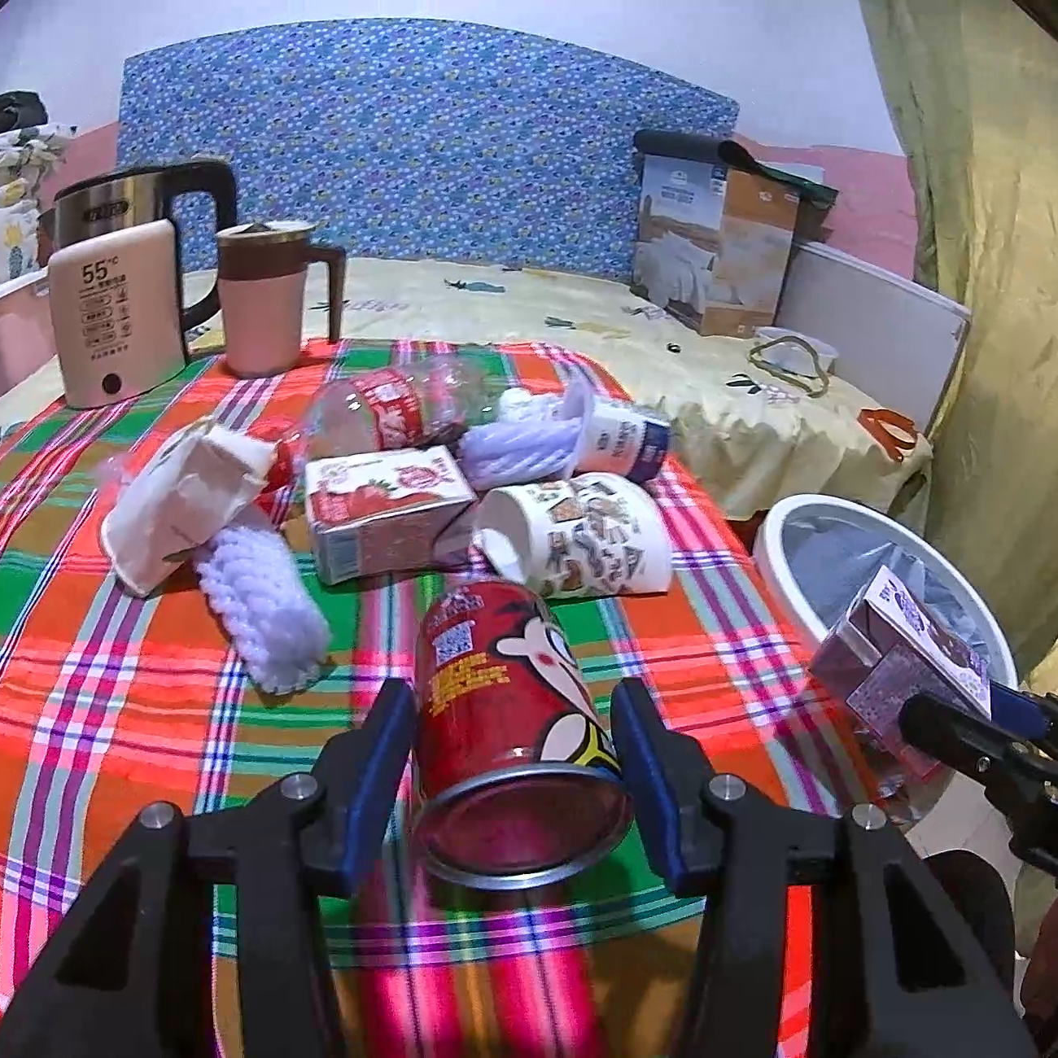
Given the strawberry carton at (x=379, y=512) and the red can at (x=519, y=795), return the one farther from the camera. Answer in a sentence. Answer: As for the strawberry carton at (x=379, y=512) and the red can at (x=519, y=795), the farther away is the strawberry carton.
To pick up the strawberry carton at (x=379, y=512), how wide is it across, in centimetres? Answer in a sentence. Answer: The width of the strawberry carton at (x=379, y=512) is 7.0 centimetres.
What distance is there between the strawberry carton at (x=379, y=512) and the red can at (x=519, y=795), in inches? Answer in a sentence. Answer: Going straight from the strawberry carton at (x=379, y=512) to the red can at (x=519, y=795) covers 5.4 inches.
